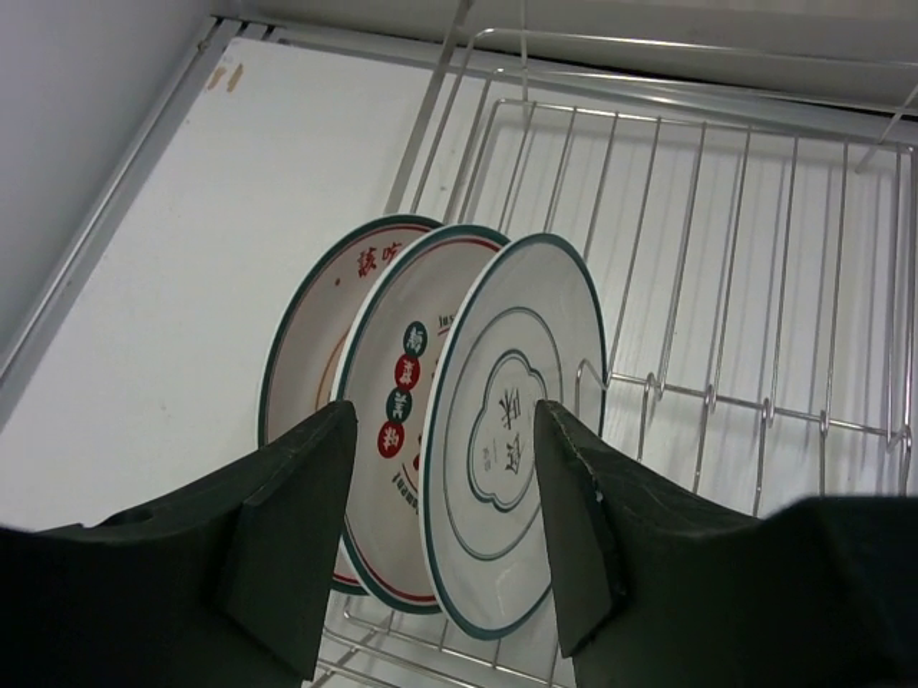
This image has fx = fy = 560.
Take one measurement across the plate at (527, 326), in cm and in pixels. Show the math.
Actual span: about 16.4 cm
Opposite edges: (455, 622), (556, 236)
Span in pixels = sqrt((556 - 455)^2 + (622 - 236)^2) = 399 px
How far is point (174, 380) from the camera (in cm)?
39.4
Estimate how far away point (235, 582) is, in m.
0.072
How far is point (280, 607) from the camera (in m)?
0.089
